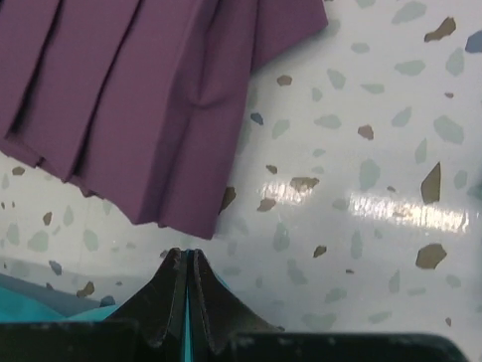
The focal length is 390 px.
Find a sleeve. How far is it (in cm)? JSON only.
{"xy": [292, 15], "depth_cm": 24.9}
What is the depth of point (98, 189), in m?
0.280
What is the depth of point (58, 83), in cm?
28.3
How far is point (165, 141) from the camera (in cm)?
24.0
